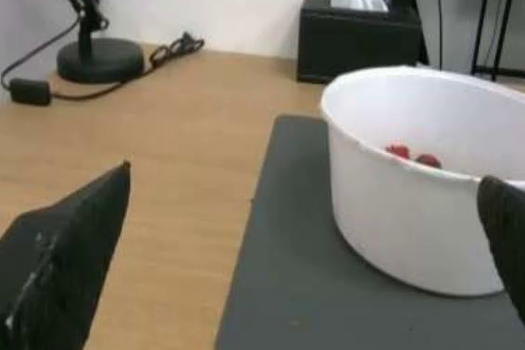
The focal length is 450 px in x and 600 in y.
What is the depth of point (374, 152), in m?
0.356
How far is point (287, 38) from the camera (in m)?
0.897
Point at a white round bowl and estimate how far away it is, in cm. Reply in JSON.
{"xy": [407, 214], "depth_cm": 36.0}
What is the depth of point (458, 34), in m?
2.810
